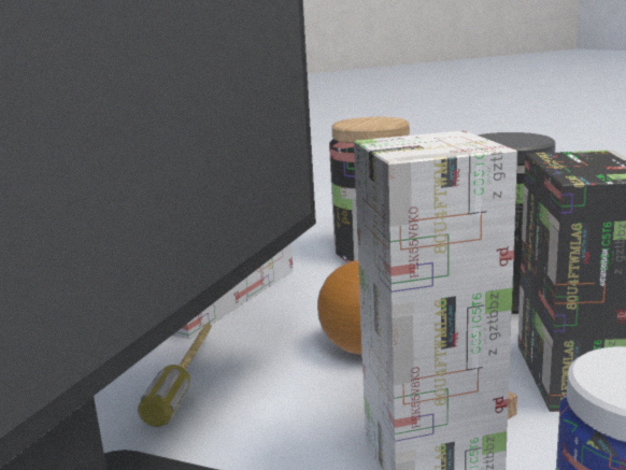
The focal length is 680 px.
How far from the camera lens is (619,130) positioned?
1364 millimetres

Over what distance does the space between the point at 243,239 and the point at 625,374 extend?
0.214 meters

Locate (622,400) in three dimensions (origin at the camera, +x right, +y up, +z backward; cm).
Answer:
(12.7, -6.8, -27.5)

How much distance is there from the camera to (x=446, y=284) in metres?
0.341

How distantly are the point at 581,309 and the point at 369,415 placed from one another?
150mm

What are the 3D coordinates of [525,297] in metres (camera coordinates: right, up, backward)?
(0.160, -0.047, -0.506)

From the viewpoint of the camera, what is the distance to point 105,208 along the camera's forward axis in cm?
28.6

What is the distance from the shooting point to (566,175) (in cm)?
42.1

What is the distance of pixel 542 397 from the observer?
467mm

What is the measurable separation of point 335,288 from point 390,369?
0.168 metres

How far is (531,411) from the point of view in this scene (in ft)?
1.489

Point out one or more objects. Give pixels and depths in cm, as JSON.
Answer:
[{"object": "screwdriver", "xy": [169, 387], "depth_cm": 46.9}, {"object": "box", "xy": [436, 308], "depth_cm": 34.4}]

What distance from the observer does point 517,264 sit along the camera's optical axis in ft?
1.882

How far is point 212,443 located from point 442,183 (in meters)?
0.237

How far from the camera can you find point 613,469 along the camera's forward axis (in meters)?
0.275
